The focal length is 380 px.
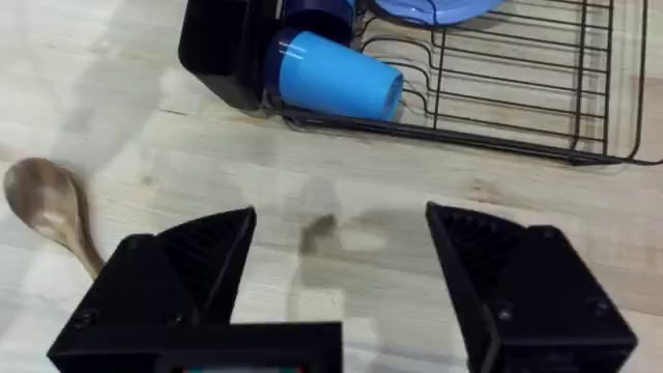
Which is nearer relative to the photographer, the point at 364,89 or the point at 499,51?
the point at 364,89

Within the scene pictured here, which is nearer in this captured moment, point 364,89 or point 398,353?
point 364,89

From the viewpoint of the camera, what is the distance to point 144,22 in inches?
18.29

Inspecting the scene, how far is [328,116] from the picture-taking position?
14.25 inches

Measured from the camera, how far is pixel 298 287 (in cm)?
41.8

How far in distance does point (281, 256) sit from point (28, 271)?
0.929 ft

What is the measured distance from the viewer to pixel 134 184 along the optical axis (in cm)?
43.6

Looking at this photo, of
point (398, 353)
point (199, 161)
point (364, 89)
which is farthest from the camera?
point (199, 161)

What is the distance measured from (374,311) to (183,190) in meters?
0.254

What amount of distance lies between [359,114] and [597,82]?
0.309m

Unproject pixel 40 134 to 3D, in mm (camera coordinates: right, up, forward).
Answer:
(-347, 56, 445)

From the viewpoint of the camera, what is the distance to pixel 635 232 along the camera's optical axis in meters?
0.425

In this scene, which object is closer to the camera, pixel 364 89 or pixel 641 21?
pixel 364 89

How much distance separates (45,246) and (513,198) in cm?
53.2

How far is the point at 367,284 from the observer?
0.419 metres

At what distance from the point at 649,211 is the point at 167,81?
0.577 meters

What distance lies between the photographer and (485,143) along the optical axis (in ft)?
1.390

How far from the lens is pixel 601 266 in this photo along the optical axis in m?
0.420

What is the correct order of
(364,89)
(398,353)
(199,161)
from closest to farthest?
1. (364,89)
2. (398,353)
3. (199,161)

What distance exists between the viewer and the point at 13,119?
448mm

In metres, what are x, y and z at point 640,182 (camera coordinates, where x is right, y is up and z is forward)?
(0.349, -0.002, 0.433)

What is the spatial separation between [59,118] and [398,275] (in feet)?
1.427

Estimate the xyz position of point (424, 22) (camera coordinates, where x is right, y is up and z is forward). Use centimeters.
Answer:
(10.1, 18.3, 43.4)
